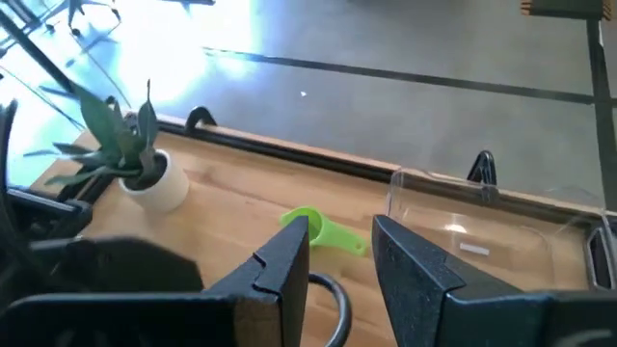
In the gripper's forward direction, the gap from the tips to the green cup measures 32.5 centimeters.
Relative to where the jaws point in the wrist view, the green cup is 20.4 centimeters down.
